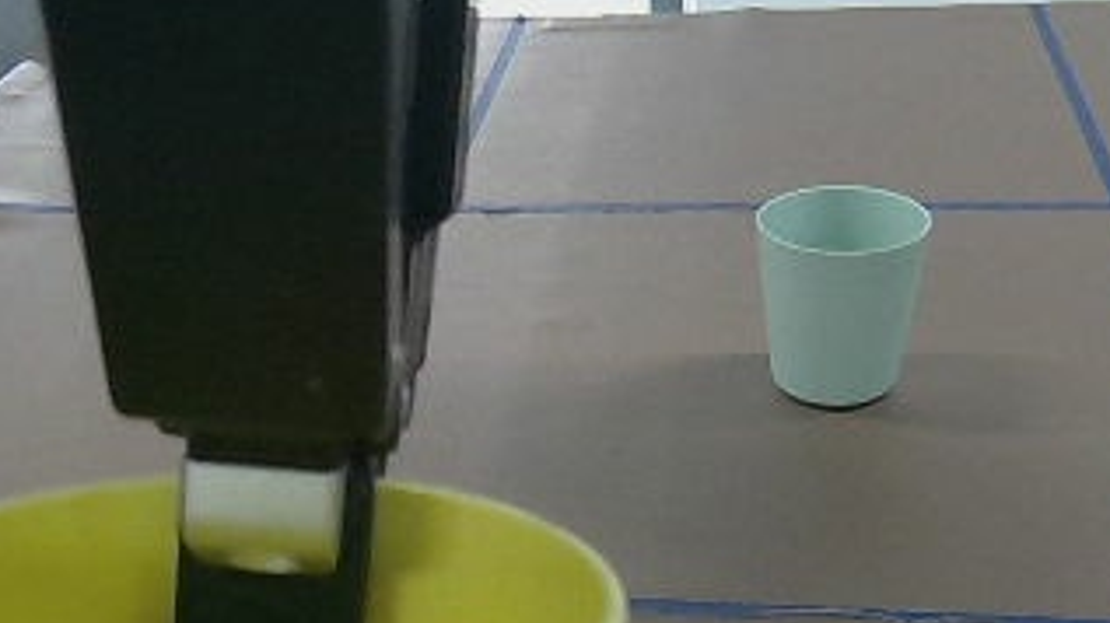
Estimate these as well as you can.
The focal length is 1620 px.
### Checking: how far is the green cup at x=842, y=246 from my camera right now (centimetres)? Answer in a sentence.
The estimated depth of the green cup at x=842, y=246 from the camera is 77.3 cm.

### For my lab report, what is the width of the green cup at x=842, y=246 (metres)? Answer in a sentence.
The green cup at x=842, y=246 measures 0.067 m across.

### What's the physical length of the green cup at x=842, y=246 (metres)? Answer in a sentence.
Measured along its longest side, the green cup at x=842, y=246 is about 0.105 m.

